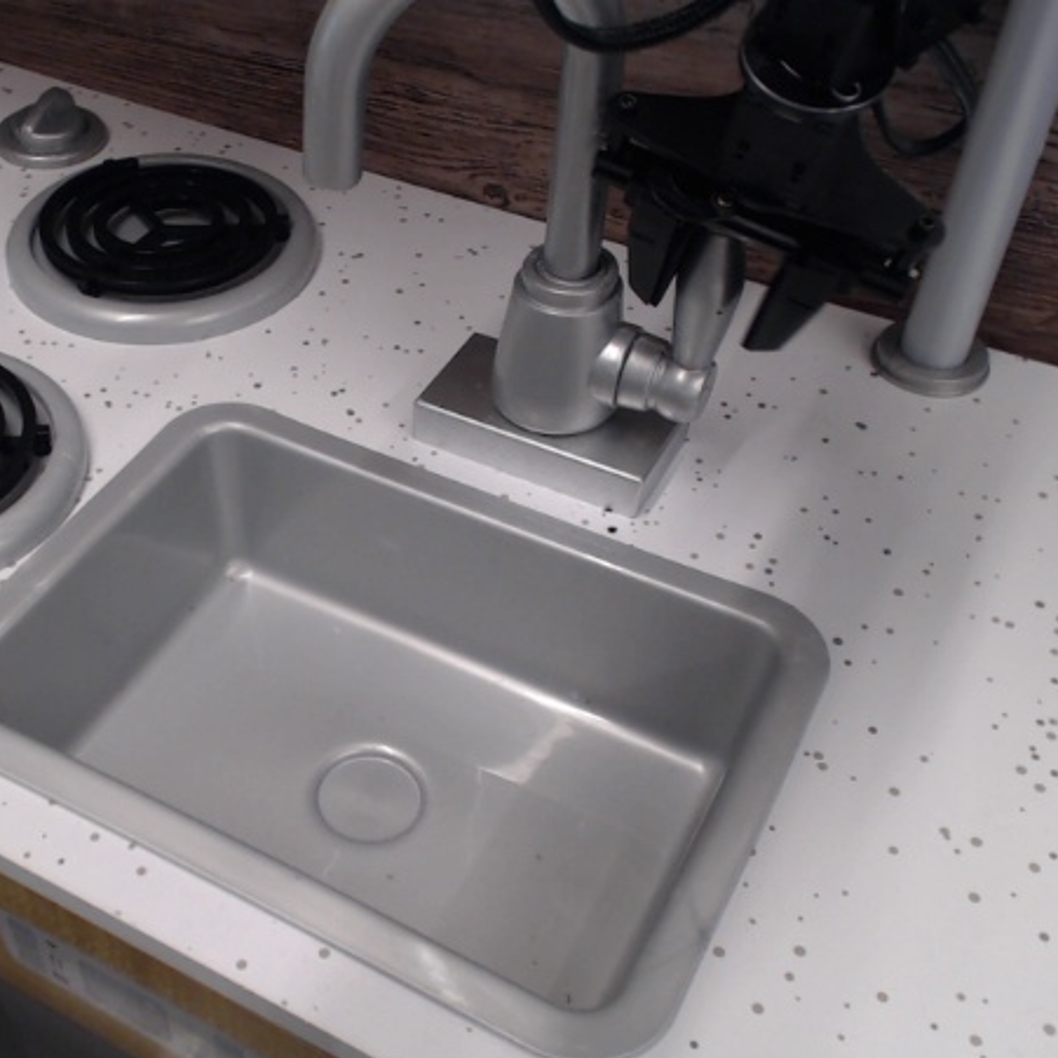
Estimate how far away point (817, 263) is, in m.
0.420
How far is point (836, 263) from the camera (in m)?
0.418
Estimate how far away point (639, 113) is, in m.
0.422
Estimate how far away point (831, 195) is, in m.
0.410
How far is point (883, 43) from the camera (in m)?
0.356
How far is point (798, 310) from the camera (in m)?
0.439
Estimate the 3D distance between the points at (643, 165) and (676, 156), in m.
0.016
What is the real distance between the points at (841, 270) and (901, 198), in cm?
2.6
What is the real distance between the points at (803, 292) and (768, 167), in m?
0.046
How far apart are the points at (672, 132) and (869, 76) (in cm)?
6.3
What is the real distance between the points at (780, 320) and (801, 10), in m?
0.112
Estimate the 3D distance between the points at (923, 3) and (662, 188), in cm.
10.3
